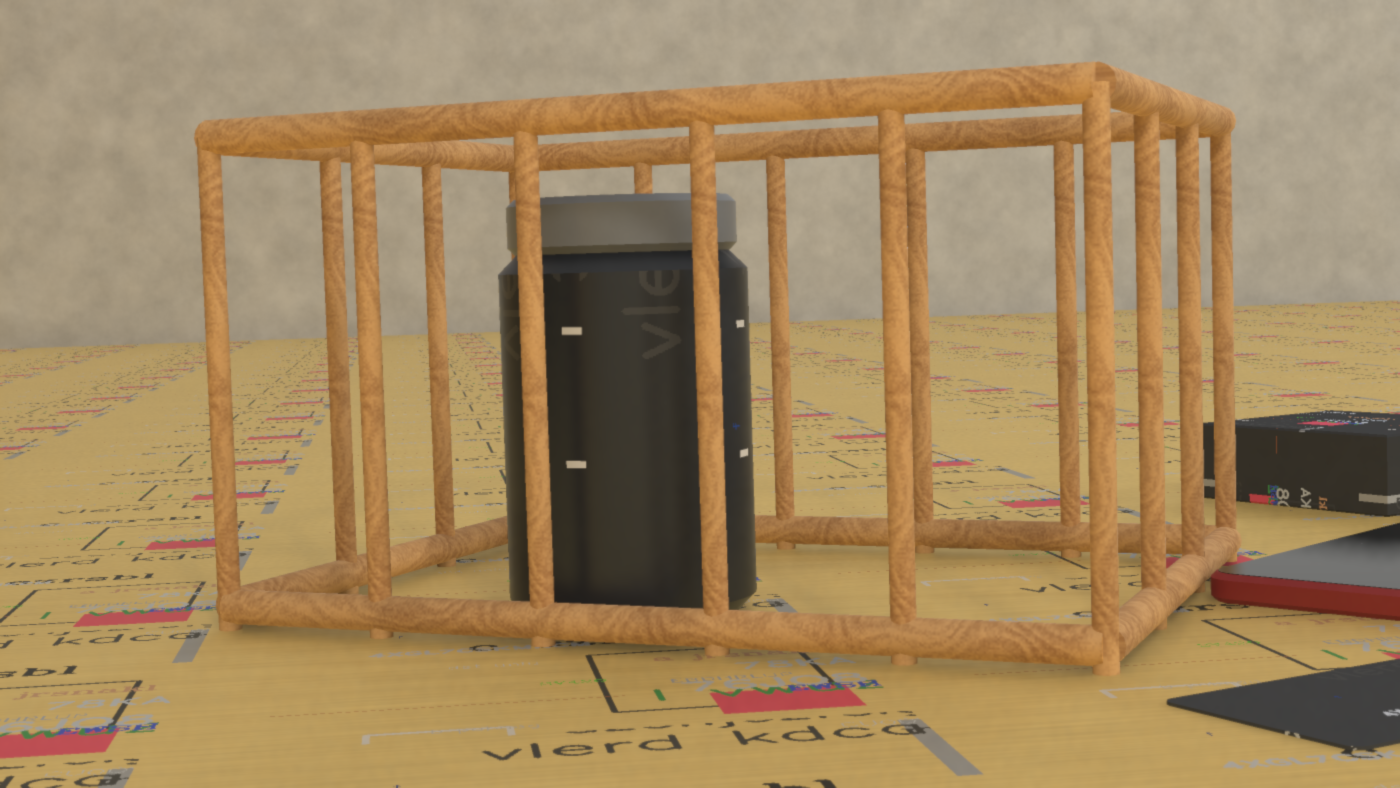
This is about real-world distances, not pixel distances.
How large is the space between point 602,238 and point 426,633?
4.45 inches

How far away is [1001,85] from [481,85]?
2638mm

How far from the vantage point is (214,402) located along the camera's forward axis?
560mm

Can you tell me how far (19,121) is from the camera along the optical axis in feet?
9.708

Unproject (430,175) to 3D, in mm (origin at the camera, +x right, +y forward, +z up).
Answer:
(-87, 664, 70)

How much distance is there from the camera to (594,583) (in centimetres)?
53.8

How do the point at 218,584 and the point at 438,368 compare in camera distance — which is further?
the point at 438,368

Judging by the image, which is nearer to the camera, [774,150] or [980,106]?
[980,106]

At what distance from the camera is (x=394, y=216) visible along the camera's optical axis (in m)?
3.042

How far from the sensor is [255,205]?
301.2 centimetres

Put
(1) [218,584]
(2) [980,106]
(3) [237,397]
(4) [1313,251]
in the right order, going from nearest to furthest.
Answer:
(2) [980,106], (1) [218,584], (3) [237,397], (4) [1313,251]

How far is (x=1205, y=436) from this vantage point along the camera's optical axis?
79.0 cm

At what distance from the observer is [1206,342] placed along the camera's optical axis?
2057 millimetres

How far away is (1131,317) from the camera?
112.36 inches

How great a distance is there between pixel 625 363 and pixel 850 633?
0.095 meters

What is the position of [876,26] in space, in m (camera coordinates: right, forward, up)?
(0.267, 3.126, 0.556)

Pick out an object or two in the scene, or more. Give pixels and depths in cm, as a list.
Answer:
- jar [628,402]: 53.4 cm

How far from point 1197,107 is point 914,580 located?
6.49 inches
